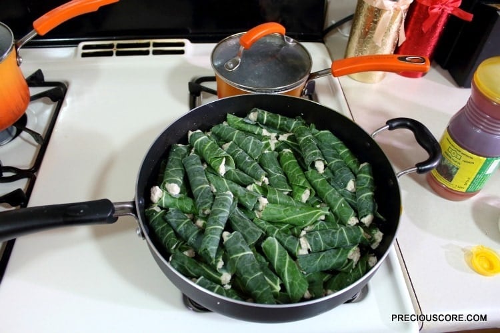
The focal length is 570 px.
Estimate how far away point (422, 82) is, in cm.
98.2
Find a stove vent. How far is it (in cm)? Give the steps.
Location: (132, 47)
Endpoints: (80, 50), (184, 46)
Size in pixels = √((184 − 80)² + (50 − 46)²) = 104 px
Physical size ≈ 18.2 cm
Distance = focal length × physical size / size in pixels = 570 × 18.2 / 104 = 99.8 cm
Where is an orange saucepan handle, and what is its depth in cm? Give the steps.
Location: (380, 64)
Endpoints: (331, 66), (430, 62)
Size in pixels = √((430 − 331)² + (66 − 62)²) = 99 px
Physical size ≈ 14.3 cm
Distance = focal length × physical size / size in pixels = 570 × 14.3 / 99 = 82.3 cm
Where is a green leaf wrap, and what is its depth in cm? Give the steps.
Location: (248, 268)
Endpoints: (229, 234), (267, 304)
Size in pixels = √((267 − 229)² + (304 − 234)²) = 80 px
Physical size ≈ 9.3 cm
Distance = focal length × physical size / size in pixels = 570 × 9.3 / 80 = 66.3 cm
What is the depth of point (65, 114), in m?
0.90
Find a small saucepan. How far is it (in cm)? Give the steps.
Location: (287, 64)
Endpoints: (211, 62), (429, 64)
Size in pixels = √((429 − 211)² + (64 − 62)²) = 218 px
Physical size ≈ 32.7 cm
Distance = focal length × physical size / size in pixels = 570 × 32.7 / 218 = 85.5 cm
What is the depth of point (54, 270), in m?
0.71
